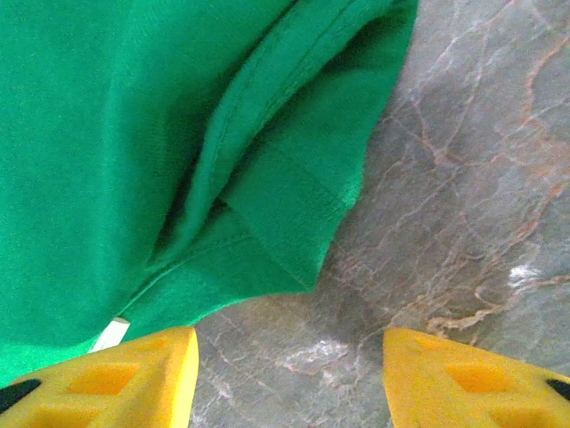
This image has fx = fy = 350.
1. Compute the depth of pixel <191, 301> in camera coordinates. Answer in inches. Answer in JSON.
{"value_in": 3.9}
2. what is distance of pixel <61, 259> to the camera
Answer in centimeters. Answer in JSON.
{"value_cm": 11.0}
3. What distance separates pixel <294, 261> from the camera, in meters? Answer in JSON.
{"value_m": 0.087}
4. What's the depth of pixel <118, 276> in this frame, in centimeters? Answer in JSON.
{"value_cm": 9.9}
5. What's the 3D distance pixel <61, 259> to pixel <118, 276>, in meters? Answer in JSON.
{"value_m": 0.027}
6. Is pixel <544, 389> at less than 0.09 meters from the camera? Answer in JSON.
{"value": true}
